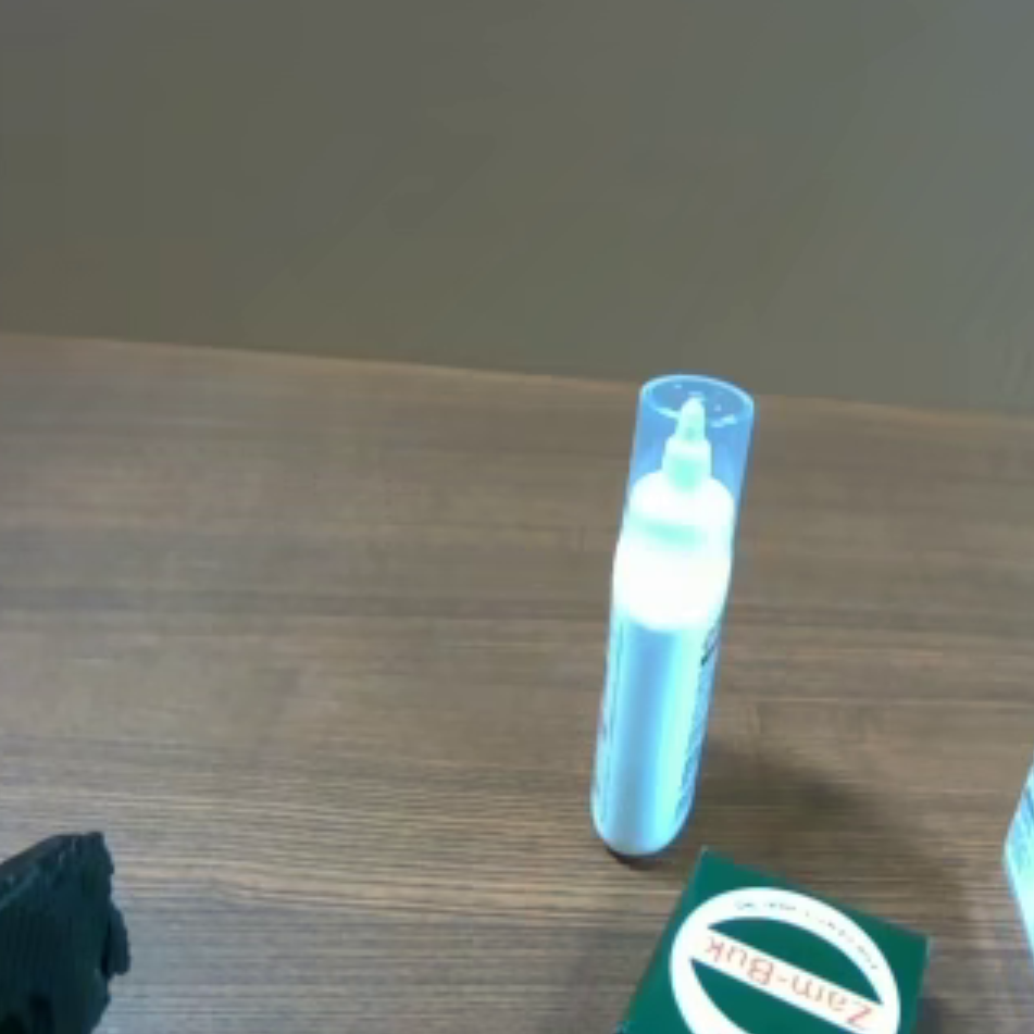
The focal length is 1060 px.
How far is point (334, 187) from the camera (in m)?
0.573
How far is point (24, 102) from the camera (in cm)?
54.8
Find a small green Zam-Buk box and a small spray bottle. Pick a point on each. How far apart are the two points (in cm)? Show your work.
Small green Zam-Buk box: at (777, 989), depth ≈ 25.6 cm
Small spray bottle: at (689, 445), depth ≈ 27.1 cm
Difference in the image plane ≈ 13.5 cm
Depth difference = 27.1 - 25.6 = 1.5 cm
Total distance = √(difference in the image plane² + depth difference²) = √(13.5² + 1.5²) = 13.6 cm
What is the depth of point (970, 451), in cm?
59.9
